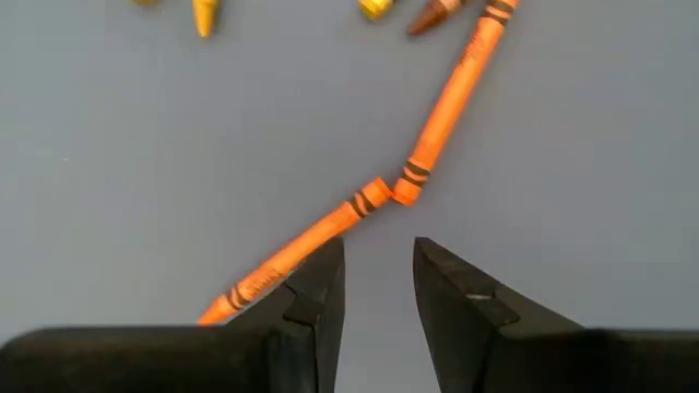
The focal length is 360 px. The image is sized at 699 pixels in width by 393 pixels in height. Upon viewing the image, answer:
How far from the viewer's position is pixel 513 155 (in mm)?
130

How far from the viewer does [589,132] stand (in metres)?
0.128

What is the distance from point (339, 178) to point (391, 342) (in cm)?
7.0

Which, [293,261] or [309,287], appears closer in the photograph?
[309,287]

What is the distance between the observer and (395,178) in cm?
13.3

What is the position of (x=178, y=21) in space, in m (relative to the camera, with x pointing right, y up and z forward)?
(-0.061, 0.062, 0.126)

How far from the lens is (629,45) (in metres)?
0.123

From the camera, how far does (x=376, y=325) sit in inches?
5.65

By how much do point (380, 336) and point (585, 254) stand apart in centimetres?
8.6

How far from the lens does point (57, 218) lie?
140 millimetres

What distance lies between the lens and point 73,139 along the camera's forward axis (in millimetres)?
134

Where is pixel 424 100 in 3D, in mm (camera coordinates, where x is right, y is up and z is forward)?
(28, 34, 128)

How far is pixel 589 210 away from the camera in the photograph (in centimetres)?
13.3

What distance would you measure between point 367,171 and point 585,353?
0.327 ft

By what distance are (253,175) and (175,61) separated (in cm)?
5.0

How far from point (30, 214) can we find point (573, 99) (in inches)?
8.38

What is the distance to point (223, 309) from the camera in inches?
5.61

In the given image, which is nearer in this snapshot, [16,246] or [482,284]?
[482,284]

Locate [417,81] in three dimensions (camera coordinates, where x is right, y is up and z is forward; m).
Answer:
(0.025, 0.041, 0.127)

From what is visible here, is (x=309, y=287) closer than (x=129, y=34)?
Yes

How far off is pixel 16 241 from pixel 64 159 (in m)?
0.041
